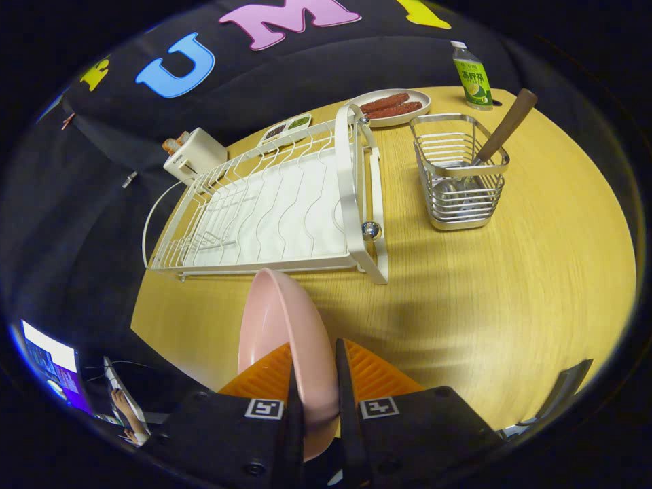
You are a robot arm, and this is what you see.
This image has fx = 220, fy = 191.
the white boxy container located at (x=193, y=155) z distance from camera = 44.0 cm
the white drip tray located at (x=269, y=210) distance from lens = 35.0 cm
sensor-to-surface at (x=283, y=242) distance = 29.8 cm
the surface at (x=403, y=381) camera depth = 8.0 cm
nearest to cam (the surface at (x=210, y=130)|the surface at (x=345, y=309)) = the surface at (x=345, y=309)
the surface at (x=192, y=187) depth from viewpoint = 40.7 cm
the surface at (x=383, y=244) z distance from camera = 22.6 cm
